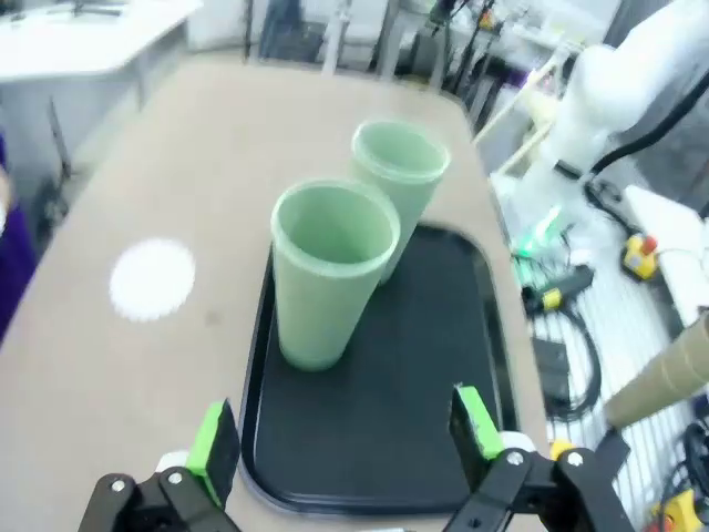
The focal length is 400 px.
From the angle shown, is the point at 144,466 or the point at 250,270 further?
the point at 250,270

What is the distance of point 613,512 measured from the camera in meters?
0.068

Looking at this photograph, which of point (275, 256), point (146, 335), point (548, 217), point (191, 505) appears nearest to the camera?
point (191, 505)

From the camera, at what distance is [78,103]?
6.767ft

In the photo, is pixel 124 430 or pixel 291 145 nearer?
pixel 124 430

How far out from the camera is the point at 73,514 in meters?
0.239

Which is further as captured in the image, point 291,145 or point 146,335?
point 291,145

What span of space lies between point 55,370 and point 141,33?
0.937 m

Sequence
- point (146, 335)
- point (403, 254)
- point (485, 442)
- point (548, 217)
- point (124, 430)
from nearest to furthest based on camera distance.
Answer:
point (485, 442) → point (124, 430) → point (146, 335) → point (403, 254) → point (548, 217)

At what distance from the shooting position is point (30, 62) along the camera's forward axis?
2.342ft

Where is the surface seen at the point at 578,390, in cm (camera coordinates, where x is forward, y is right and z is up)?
(56.7, 37.8, -19.4)

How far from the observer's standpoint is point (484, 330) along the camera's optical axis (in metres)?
0.433

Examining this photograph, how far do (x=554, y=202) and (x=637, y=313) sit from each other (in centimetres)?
31.7

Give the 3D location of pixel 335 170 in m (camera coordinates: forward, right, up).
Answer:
(0.564, -0.020, 0.147)

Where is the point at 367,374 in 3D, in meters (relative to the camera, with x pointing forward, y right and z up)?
(0.379, 0.017, -0.098)

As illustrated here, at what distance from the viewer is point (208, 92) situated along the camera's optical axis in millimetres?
648

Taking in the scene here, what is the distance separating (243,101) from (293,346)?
491 mm

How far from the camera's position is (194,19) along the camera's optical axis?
8.127 ft

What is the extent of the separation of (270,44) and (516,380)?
2092mm

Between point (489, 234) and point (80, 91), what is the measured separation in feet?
9.469

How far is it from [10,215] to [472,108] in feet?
7.494

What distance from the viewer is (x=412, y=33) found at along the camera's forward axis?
2005mm

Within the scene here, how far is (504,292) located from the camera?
1.561 feet
